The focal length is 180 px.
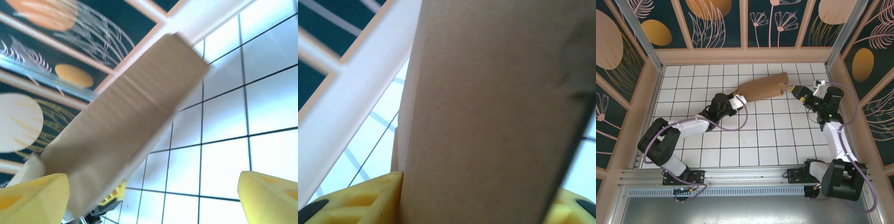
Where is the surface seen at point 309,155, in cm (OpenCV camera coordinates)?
(-30.7, 9.6, 41.1)

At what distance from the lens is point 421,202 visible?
0.064 m

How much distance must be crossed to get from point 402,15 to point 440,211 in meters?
0.501

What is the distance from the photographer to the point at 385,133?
36.9 cm

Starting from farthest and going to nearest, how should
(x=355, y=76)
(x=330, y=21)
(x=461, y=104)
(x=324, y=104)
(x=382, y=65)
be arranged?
(x=382, y=65) → (x=355, y=76) → (x=324, y=104) → (x=330, y=21) → (x=461, y=104)

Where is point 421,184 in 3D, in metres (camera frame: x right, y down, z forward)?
(-0.009, 0.025, 0.065)

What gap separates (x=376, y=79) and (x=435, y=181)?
0.449 m

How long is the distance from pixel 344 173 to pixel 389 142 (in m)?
0.131

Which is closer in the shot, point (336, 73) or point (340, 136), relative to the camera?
point (336, 73)

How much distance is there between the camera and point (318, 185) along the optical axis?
1.351 ft

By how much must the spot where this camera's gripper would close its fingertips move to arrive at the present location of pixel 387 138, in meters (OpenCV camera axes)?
(-0.115, 0.016, 0.263)

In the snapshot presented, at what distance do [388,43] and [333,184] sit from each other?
346 millimetres

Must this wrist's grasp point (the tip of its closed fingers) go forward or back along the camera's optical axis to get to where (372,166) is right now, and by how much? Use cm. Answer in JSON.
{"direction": "forward", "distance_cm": 24.7}

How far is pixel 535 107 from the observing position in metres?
0.056

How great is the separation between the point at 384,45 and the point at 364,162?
28.2 centimetres

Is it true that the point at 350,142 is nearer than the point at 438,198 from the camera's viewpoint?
No

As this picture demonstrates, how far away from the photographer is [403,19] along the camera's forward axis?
1.537 feet

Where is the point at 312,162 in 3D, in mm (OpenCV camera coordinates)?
(-305, 113, 418)

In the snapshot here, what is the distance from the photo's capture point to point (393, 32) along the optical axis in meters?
0.461

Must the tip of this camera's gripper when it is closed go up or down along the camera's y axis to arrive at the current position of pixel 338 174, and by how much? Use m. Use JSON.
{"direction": "down", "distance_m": 0.096}

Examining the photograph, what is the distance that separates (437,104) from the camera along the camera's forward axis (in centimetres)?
6.5

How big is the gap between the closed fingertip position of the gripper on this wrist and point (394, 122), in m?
0.295

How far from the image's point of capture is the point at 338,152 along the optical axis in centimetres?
43.6

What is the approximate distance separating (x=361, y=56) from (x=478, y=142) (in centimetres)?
44.7

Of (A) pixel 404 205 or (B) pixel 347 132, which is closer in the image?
(A) pixel 404 205

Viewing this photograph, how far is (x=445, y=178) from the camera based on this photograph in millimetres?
62

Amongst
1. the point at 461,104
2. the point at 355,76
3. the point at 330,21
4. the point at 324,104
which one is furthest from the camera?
the point at 355,76
